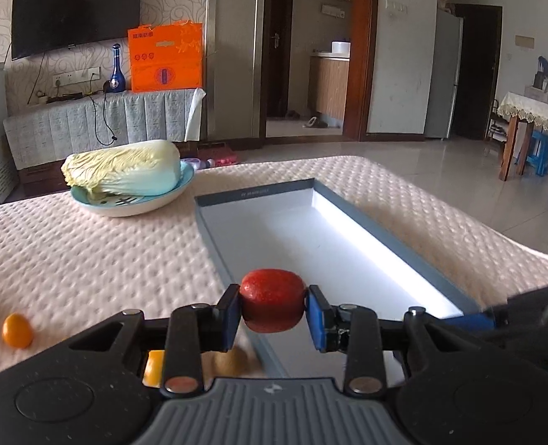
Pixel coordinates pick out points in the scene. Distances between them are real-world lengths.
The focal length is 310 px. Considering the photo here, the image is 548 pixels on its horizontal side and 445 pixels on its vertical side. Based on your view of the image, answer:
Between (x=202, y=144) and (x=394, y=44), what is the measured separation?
194.2 cm

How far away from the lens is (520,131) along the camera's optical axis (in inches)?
90.68

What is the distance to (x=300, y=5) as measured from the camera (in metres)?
2.966

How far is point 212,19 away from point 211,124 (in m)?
0.767

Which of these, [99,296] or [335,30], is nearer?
[99,296]

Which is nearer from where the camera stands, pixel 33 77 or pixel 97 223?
pixel 97 223

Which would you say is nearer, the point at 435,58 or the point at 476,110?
the point at 435,58

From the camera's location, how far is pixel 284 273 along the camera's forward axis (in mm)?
149

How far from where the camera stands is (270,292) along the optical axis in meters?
0.138

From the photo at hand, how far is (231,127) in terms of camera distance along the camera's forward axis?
7.220 feet

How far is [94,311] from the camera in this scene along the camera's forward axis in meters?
0.256

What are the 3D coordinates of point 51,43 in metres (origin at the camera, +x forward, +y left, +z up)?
(1.369, 1.445, 1.155)

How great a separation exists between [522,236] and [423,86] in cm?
193.8

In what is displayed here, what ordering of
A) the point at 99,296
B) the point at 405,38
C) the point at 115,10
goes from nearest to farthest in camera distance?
the point at 99,296
the point at 115,10
the point at 405,38

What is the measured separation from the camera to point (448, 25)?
2458 millimetres

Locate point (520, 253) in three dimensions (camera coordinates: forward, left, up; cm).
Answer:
(35.3, -36.5, -4.8)

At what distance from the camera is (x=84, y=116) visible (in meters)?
1.428

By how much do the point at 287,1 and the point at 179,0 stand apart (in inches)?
69.86

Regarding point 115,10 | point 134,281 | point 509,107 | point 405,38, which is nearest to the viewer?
point 134,281

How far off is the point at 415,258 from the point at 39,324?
1.248ft

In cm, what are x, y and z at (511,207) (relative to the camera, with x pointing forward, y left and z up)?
(174.8, -170.0, 9.9)

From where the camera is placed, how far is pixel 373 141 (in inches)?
110.07

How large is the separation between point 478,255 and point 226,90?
2052 mm
